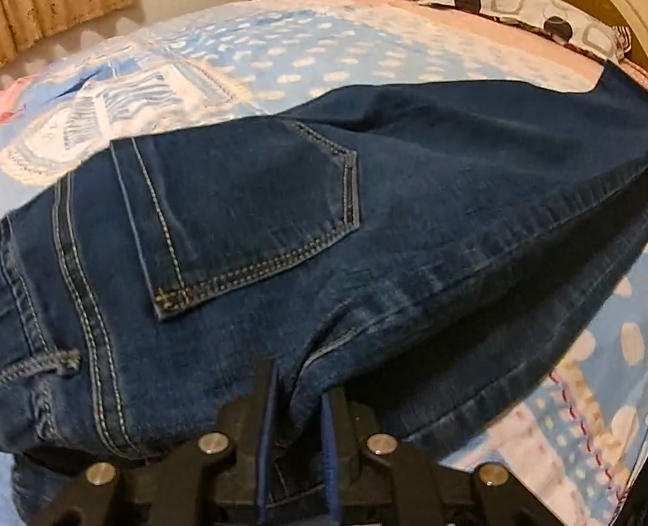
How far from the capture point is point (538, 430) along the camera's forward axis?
0.142m

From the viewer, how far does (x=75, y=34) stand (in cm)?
138.5

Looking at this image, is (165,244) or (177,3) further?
(177,3)

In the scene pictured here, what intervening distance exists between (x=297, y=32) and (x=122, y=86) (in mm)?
329

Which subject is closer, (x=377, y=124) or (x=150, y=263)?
(x=150, y=263)

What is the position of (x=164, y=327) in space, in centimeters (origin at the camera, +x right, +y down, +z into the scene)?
(-5.7, 2.3, 12.1)

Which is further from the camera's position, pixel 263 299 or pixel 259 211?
pixel 259 211

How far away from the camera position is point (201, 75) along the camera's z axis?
0.439 metres

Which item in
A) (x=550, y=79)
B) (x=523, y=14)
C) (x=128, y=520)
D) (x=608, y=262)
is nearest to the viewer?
(x=128, y=520)

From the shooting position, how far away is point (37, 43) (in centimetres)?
126.3

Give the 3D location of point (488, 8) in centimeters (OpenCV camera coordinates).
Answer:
(46.9, -70.5, 75.3)

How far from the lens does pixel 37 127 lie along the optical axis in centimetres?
38.4

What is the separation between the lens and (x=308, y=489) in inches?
4.36

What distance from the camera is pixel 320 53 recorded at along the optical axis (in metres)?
0.467

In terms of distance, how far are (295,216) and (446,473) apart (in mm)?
122

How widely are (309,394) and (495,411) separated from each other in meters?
0.094

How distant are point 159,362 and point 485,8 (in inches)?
43.80

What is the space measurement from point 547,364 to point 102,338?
20.0cm

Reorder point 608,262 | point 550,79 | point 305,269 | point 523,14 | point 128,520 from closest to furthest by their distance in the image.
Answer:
point 128,520 < point 305,269 < point 608,262 < point 550,79 < point 523,14

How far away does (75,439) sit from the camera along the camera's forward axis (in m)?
0.091

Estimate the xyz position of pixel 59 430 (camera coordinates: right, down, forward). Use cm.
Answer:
(-8.9, 5.6, 9.0)

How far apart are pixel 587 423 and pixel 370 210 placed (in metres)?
0.163

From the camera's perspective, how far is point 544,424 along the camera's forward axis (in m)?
0.144
